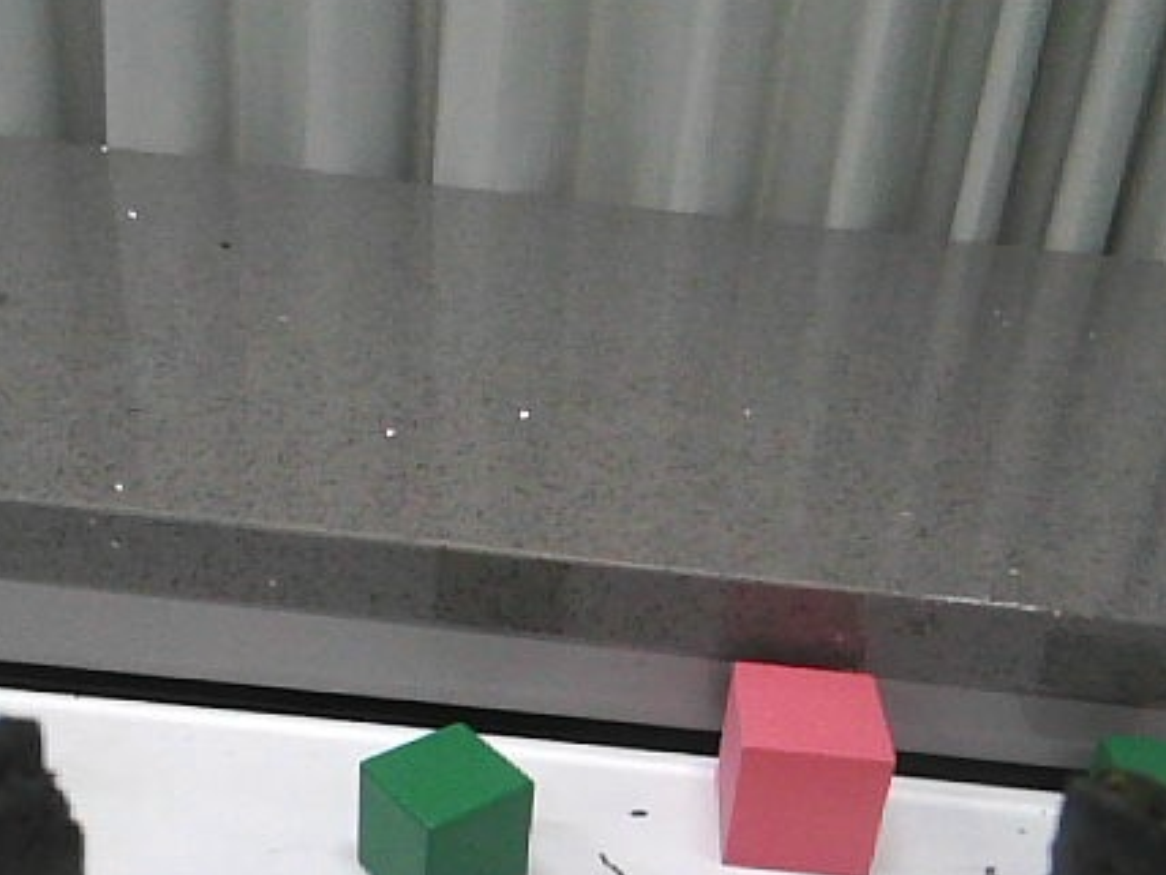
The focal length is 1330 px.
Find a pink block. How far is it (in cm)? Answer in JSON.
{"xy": [810, 759], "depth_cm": 51.3}
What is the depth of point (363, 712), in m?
0.61
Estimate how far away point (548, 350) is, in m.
0.79
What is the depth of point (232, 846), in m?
0.53
